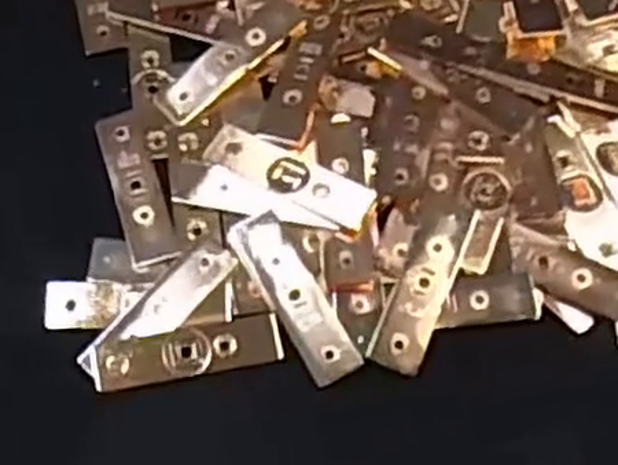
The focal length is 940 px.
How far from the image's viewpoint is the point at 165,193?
31.9cm

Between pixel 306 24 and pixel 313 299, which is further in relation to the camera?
pixel 306 24

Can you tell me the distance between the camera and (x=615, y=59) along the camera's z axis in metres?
0.348

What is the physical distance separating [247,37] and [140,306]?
10.7 cm

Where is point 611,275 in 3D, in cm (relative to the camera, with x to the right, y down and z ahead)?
(9.4, 1.4, 31.2)

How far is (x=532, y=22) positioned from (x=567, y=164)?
0.173 feet

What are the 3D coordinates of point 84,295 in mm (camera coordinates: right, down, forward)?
(-74, 21, 303)

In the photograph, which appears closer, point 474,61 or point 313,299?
point 313,299

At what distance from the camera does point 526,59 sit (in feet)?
1.121

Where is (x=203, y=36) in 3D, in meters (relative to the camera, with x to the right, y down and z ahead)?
(-0.039, -0.071, 0.347)

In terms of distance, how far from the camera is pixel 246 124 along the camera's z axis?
0.330 metres

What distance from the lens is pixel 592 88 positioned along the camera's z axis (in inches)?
13.48

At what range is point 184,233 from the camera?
313 millimetres

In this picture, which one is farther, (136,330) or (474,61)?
(474,61)

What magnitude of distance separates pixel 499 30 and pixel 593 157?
5.6 cm

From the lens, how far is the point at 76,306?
30.1cm

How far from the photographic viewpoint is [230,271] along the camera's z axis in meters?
0.308

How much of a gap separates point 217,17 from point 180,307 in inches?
4.46

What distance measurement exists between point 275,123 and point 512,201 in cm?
8.4

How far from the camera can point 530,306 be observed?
1.015ft

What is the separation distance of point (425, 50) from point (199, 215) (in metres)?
0.099
